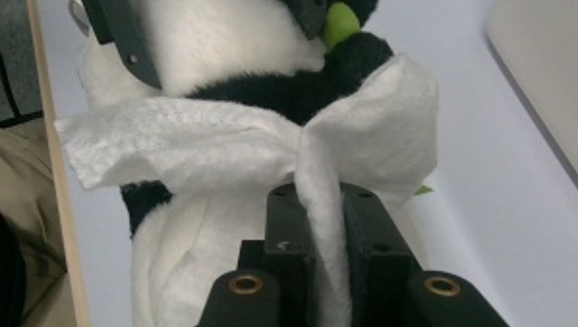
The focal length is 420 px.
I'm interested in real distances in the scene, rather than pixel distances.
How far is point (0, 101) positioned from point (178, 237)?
131.0cm

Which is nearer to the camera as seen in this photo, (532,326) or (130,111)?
(130,111)

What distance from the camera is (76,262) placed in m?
0.245

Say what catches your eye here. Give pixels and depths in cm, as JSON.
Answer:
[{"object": "white wipe", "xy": [254, 151], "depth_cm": 9.9}]

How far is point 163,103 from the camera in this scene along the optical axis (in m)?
0.127

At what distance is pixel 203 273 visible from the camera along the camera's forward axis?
100mm

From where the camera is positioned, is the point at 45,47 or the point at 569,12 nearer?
the point at 569,12

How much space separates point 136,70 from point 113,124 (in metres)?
0.023

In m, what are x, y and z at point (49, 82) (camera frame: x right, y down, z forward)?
(-0.181, -0.061, 0.313)

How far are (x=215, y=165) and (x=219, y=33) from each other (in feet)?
0.194

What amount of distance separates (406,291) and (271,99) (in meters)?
0.091

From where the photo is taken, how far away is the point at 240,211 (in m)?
0.109

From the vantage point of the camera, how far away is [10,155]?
39.4cm

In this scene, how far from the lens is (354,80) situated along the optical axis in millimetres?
143

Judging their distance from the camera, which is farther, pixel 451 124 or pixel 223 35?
pixel 451 124

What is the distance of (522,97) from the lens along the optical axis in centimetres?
30.6

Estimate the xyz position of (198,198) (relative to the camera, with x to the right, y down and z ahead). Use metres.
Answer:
(-0.025, 0.010, 0.115)

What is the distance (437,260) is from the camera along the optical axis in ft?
0.808
